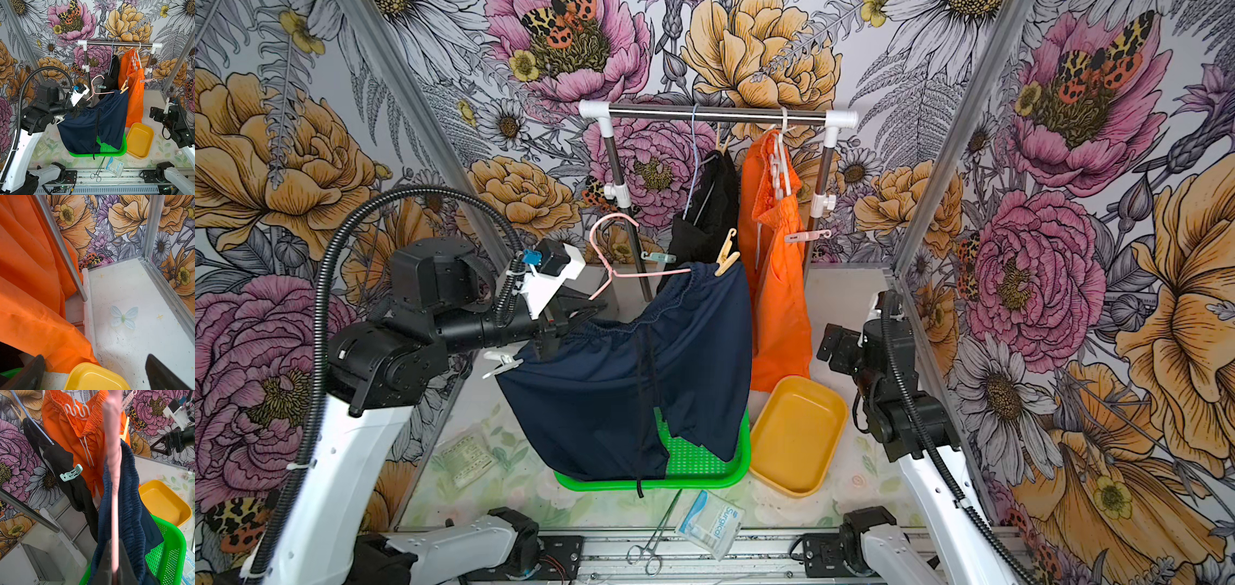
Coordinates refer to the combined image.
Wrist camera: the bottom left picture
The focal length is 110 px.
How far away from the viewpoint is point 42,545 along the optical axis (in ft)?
1.936

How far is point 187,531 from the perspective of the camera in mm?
430

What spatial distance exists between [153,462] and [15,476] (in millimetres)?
784

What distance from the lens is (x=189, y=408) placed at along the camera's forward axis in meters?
0.271

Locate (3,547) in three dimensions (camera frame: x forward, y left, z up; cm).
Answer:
(61.6, 44.0, -27.1)

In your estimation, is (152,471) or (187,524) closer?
(187,524)

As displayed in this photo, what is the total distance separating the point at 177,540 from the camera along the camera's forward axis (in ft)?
1.182

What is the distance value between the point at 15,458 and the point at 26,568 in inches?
15.49

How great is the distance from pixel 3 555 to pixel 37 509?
0.237 meters

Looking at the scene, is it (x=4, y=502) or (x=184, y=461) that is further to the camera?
(x=184, y=461)

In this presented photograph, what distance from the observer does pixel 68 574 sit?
1.571 ft

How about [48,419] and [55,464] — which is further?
[48,419]

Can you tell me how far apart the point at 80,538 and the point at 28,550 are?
0.652 ft

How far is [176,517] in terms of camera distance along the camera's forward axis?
47.6cm

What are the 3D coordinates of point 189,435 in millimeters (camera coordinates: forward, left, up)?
(282, -275, 147)

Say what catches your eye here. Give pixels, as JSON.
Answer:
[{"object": "pink hanger", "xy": [113, 440]}]

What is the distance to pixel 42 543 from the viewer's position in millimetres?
596

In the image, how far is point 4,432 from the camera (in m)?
0.472
